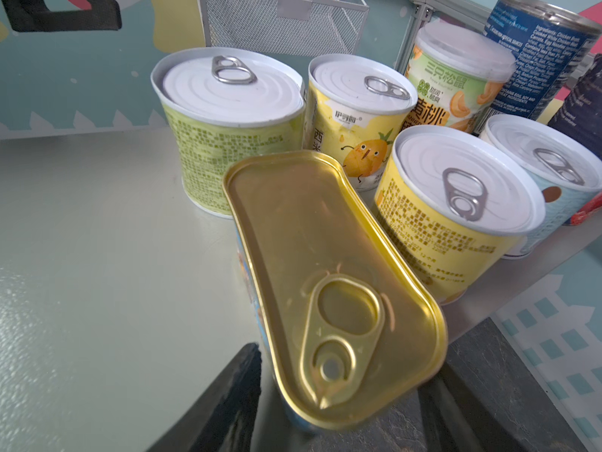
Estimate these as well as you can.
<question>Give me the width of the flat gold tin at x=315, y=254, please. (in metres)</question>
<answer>0.05 metres</answer>
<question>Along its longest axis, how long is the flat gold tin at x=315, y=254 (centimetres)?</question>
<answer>10 centimetres</answer>
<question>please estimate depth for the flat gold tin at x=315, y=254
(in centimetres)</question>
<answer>9 centimetres</answer>
